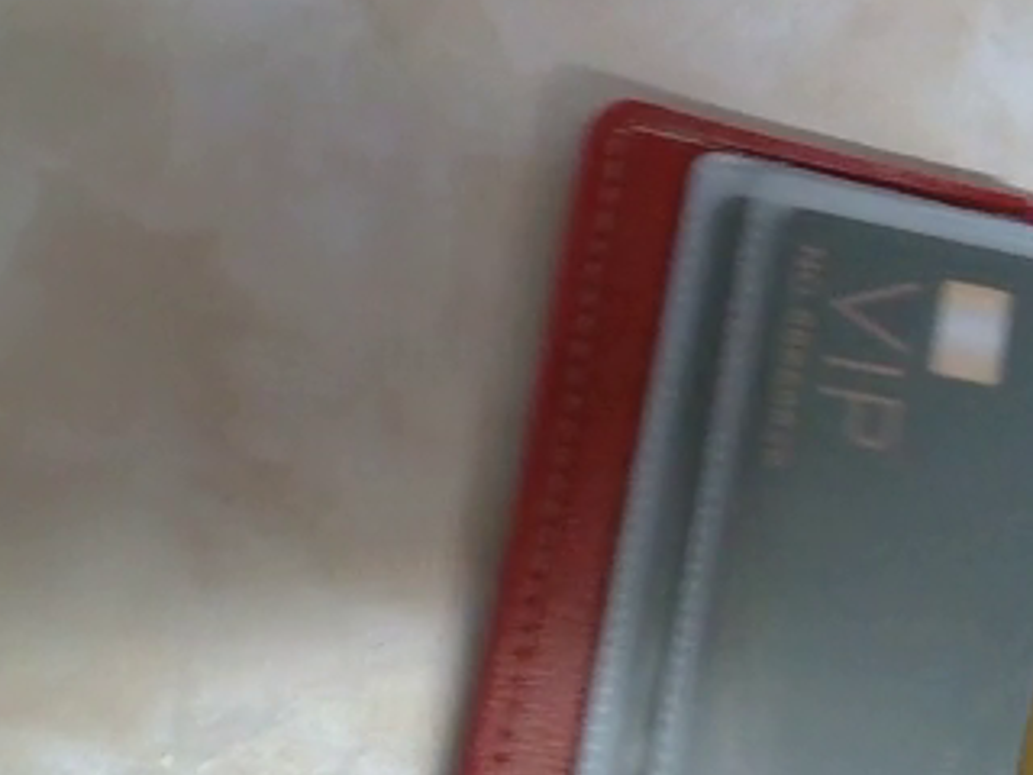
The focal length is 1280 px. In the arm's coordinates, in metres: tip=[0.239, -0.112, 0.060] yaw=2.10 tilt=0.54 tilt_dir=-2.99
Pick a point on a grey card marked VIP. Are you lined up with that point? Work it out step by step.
Grey card marked VIP: pixel (924, 621)
Spot straight below the gripper: (298, 565)
Error right in the picture ≈ 0.072 m
Error up in the picture ≈ -0.006 m
Picture right, in the arm's axes = (cos(yaw), sin(yaw)) = (cos(2.10), sin(2.10)) = (-0.505, 0.863)
Picture up, in the arm's axes = (-sin(yaw), cos(yaw)) = (-0.863, -0.505)
Move = error right × picture right + error up × picture up = 0.072 × (-0.505, 0.863) + (-0.006) × (-0.863, -0.505) = (-0.031, 0.065) m
Goal = tip + move = (0.239, -0.112) + (-0.031, 0.065) = (0.208, -0.047) m
Distance to move = √((-0.031)² + 0.065²) = 0.072 m
Lined up (within 0.02 m)? 0.072 ≥ 0.02, so no
